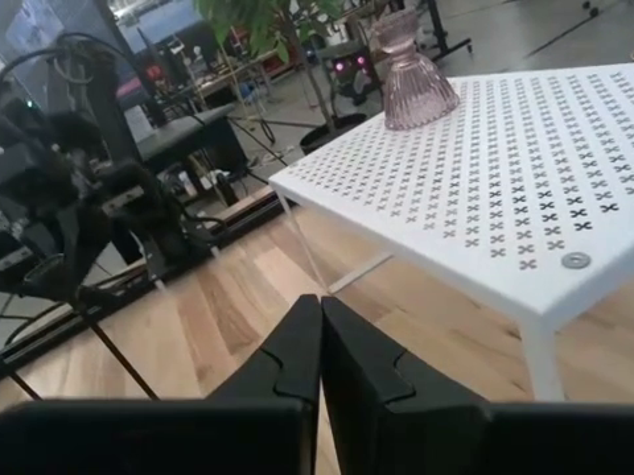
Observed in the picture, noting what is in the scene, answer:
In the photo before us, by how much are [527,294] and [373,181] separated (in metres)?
0.172

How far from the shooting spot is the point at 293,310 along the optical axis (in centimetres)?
9.4

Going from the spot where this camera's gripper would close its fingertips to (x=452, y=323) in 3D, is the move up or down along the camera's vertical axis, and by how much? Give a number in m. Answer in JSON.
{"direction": "down", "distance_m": 0.058}

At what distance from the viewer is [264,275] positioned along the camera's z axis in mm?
605

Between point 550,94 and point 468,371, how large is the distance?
0.220 metres

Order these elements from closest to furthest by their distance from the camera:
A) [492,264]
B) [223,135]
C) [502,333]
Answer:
[492,264] < [502,333] < [223,135]

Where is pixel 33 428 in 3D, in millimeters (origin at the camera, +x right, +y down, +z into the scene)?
(-23, 16, 33)

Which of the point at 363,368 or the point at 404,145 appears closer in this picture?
the point at 363,368

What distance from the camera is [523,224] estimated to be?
0.703 feet

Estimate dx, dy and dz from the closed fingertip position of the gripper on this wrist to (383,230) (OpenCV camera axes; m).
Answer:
(0.038, -0.024, 0.151)

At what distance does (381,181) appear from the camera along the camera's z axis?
1.063 ft

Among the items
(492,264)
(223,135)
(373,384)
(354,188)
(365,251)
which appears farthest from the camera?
(223,135)

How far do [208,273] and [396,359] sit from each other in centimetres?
64.5

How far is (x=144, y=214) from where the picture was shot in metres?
0.671

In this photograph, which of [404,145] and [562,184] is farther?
[404,145]

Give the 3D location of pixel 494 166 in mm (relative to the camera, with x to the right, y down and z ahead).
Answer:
(109, -44, 276)

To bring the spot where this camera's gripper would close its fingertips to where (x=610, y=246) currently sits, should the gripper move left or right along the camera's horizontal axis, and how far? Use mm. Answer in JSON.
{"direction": "right", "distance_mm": 115}

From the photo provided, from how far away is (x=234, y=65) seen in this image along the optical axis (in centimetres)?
454.2

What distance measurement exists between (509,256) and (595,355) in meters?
0.181

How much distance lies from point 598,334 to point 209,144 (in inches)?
41.66

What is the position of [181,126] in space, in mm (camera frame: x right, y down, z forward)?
(-413, -340, 1278)

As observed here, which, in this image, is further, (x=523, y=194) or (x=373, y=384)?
(x=523, y=194)

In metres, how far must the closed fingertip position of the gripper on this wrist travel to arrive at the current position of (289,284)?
0.453

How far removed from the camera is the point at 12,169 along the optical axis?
357mm

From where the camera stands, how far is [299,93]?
15.200 ft

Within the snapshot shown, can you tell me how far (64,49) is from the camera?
58.1 centimetres

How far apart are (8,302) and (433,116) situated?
2.575ft
